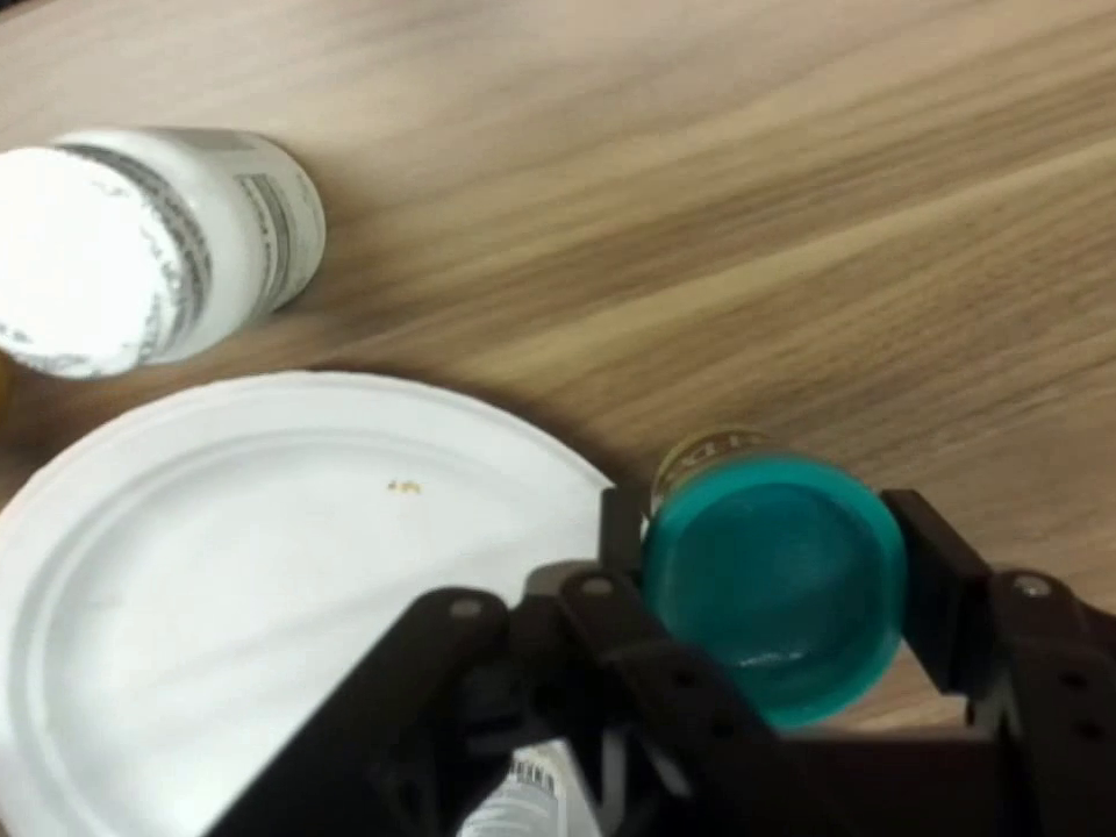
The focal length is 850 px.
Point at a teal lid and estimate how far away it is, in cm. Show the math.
Location: (775, 559)
Endpoints: (685, 483), (886, 667)
Size in the image = sqrt((886 - 685)^2 + (667 - 483)^2) = 273 px
Physical size: about 4.9 cm
Distance = focal length * physical size / size in the image = 850 * 4.9 / 273 = 15.3 cm
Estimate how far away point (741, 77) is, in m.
0.218
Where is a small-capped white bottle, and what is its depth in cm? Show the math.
Location: (135, 234)
Endpoints: (109, 129), (160, 363)
Size in the image = sqrt((160 - 109)^2 + (363 - 129)^2) = 239 px
Physical size: about 4.3 cm
Distance = focal length * physical size / size in the image = 850 * 4.3 / 239 = 15.3 cm
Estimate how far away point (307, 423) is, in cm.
22.2
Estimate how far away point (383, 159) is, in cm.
22.0
